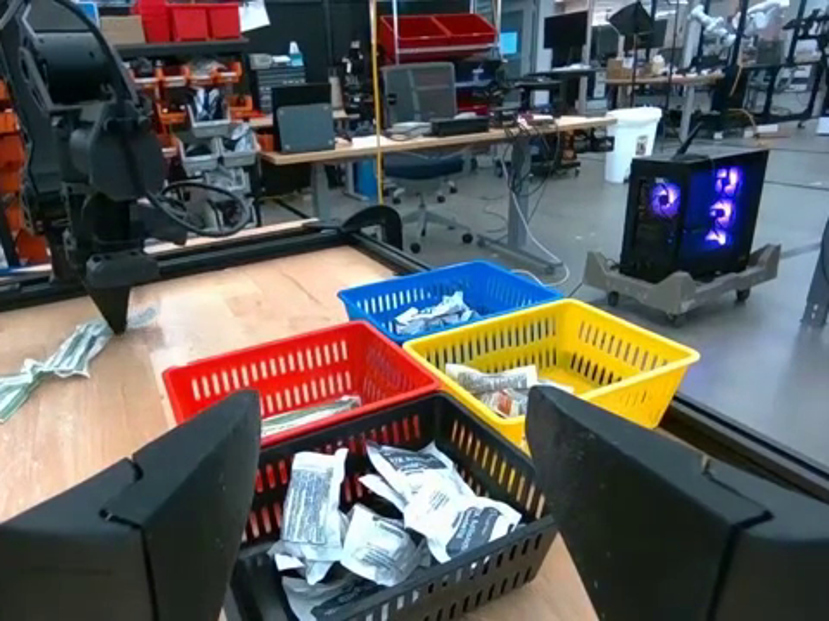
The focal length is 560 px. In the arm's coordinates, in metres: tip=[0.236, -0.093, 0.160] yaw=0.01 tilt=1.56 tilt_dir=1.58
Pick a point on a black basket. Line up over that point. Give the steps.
Black basket: at (451, 587)
Where the gripper would land: below the image
Gap right in the image ≈ 0.027 m
Gap up in the image ≈ 0.085 m
Image right, in the arm's axes = (cos(yaw), sin(yaw)) = (cos(0.01), sin(0.01)) = (1.000, 0.010)
Image up, in the arm's axes = (-sin(yaw), cos(yaw)) = (-0.010, 1.000)
Move = gap right × image right + gap up × image up = 0.027 × (1.000, 0.010) + 0.085 × (-0.010, 1.000) = (0.026, 0.085) m
New position = tip + move = (0.236, -0.093) + (0.026, 0.085) = (0.262, -0.008) m
Length of the move = √(0.026² + 0.085²) = 0.089 m
Lined up to begin with (within 0.02 m)? 0.089 ≥ 0.02, so no
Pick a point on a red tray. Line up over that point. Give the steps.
Red tray: at (322, 364)
Where the gripper would land: below the image
Gap right in the image ≈ -0.032 m
Gap up in the image ≈ 0.281 m
Image right, in the arm's axes = (cos(yaw), sin(yaw)) = (cos(0.01), sin(0.01)) = (1.000, 0.010)
Image up, in the arm's axes = (-sin(yaw), cos(yaw)) = (-0.010, 1.000)
Move = gap right × image right + gap up × image up = -0.032 × (1.000, 0.010) + 0.281 × (-0.010, 1.000) = (-0.035, 0.281) m
New position = tip + move = (0.236, -0.093) + (-0.035, 0.281) = (0.201, 0.188) m
Length of the move = √((-0.035)² + 0.281²) = 0.283 m
Lined up to begin with (within 0.02 m)? 0.283 ≥ 0.02, so no
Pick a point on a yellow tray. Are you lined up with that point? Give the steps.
Yellow tray: at (620, 364)
Where the gripper would land: below the image
Gap right in the image ≈ 0.176 m
Gap up in the image ≈ 0.255 m
Image right, in the arm's axes = (cos(yaw), sin(yaw)) = (cos(0.01), sin(0.01)) = (1.000, 0.010)
Image up, in the arm's axes = (-sin(yaw), cos(yaw)) = (-0.010, 1.000)
Move = gap right × image right + gap up × image up = 0.176 × (1.000, 0.010) + 0.255 × (-0.010, 1.000) = (0.173, 0.257) m
New position = tip + move = (0.236, -0.093) + (0.173, 0.257) = (0.409, 0.164) m
Length of the move = √(0.173² + 0.257²) = 0.310 m
Lined up (within 0.02 m)? 0.310 ≥ 0.02, so no
